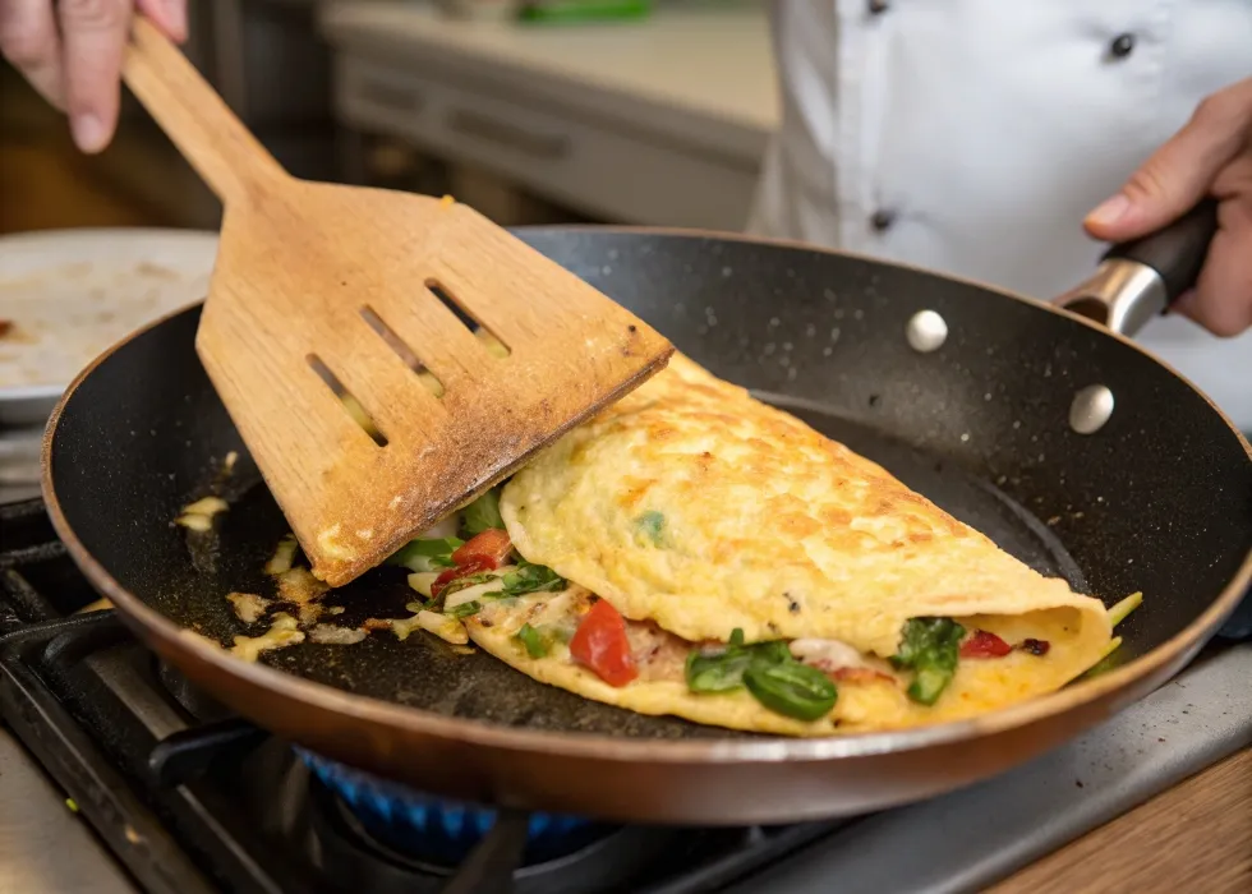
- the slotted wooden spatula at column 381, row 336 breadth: 9.5 centimeters
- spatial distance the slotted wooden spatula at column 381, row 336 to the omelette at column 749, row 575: 12.9 centimeters
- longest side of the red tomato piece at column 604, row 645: 2.2 centimeters
